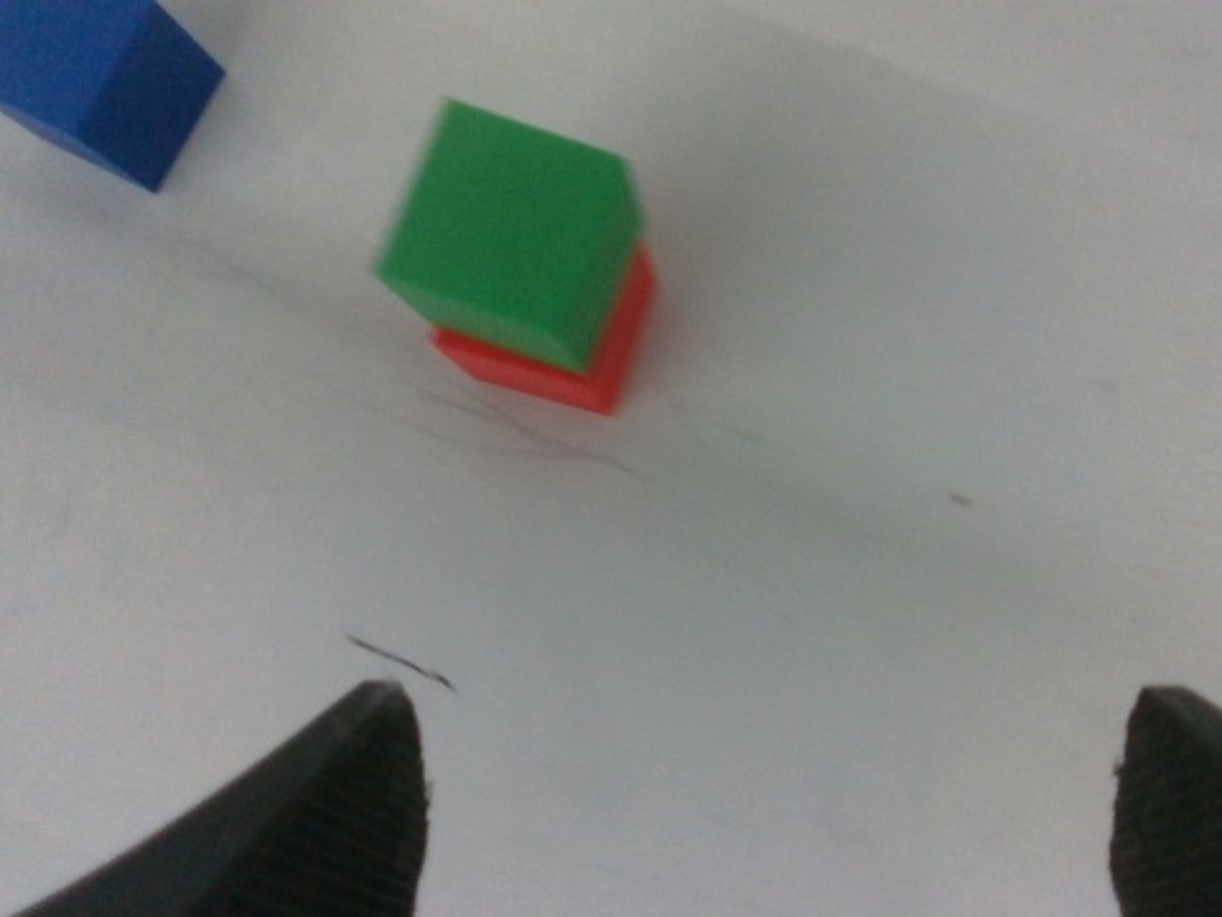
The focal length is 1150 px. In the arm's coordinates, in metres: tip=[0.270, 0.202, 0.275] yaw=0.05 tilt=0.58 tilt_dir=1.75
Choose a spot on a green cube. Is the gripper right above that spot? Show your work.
Green cube: pixel (518, 227)
Going straight down, the gripper lands at: (797, 733)
Offset right in the picture ~ -0.072 m
Offset up in the picture ~ 0.130 m
Picture right, in the arm's axes = (cos(yaw), sin(yaw)) = (cos(0.05), sin(0.05)) = (0.999, 0.050)
Picture up, in the arm's axes = (-sin(yaw), cos(yaw)) = (-0.050, 0.999)
Move = offset right * picture right + offset up * picture up = -0.072 * (0.999, 0.050) + 0.130 * (-0.050, 0.999) = (-0.078, 0.126) m
Target = tip + move = (0.270, 0.202) + (-0.078, 0.126) = (0.192, 0.328) m
Length of the move = sqrt((-0.078)**2 + 0.126**2) = 0.148 m
Lined up (within 0.02 m)? 0.148 >= 0.02, so no
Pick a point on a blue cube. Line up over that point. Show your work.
Blue cube: pixel (100, 75)
Going straight down, the gripper lands at: (797, 733)
Offset right in the picture ~ -0.222 m
Offset up in the picture ~ 0.205 m
Picture right, in the arm's axes = (cos(yaw), sin(yaw)) = (cos(0.05), sin(0.05)) = (0.999, 0.050)
Picture up, in the arm's axes = (-sin(yaw), cos(yaw)) = (-0.050, 0.999)
Move = offset right * picture right + offset up * picture up = -0.222 * (0.999, 0.050) + 0.205 * (-0.050, 0.999) = (-0.232, 0.194) m
Target = tip + move = (0.270, 0.202) + (-0.232, 0.194) = (0.038, 0.396) m
Length of the move = sqrt((-0.232)**2 + 0.194**2) = 0.302 m
Already lined up (within 0.02 m)? 0.302 >= 0.02, so no
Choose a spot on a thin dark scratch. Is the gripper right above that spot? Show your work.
Thin dark scratch: pixel (355, 638)
Going straight down, the gripper lands at: (797, 733)
Offset right in the picture ~ -0.149 m
Offset up in the picture ~ 0.029 m
Picture right, in the arm's axes = (cos(yaw), sin(yaw)) = (cos(0.05), sin(0.05)) = (0.999, 0.050)
Picture up, in the arm's axes = (-sin(yaw), cos(yaw)) = (-0.050, 0.999)
Move = offset right * picture right + offset up * picture up = -0.149 * (0.999, 0.050) + 0.029 * (-0.050, 0.999) = (-0.150, 0.022) m
Target = tip + move = (0.270, 0.202) + (-0.150, 0.022) = (0.120, 0.224) m
Length of the move = sqrt((-0.150)**2 + 0.022**2) = 0.152 m
Lined up (within 0.02 m)? 0.152 >= 0.02, so no
